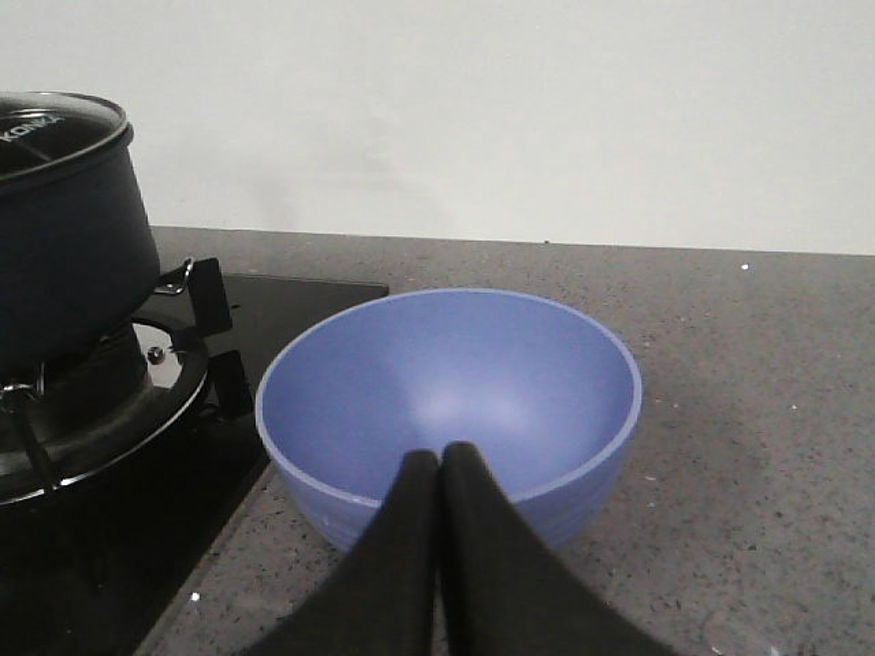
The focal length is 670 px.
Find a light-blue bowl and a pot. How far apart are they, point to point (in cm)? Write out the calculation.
Light-blue bowl: at (451, 402), depth ≈ 33.6 cm
Pot: at (63, 248), depth ≈ 29.2 cm
Difference across the image ≈ 18.4 cm
Depth difference = 33.6 - 29.2 = 4.4 cm
Distance = √(difference across the image² + depth difference²) = √(18.4² + 4.4²) = 18.9 cm
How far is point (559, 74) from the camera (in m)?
0.487
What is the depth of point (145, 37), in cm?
56.0
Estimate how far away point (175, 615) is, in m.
0.259
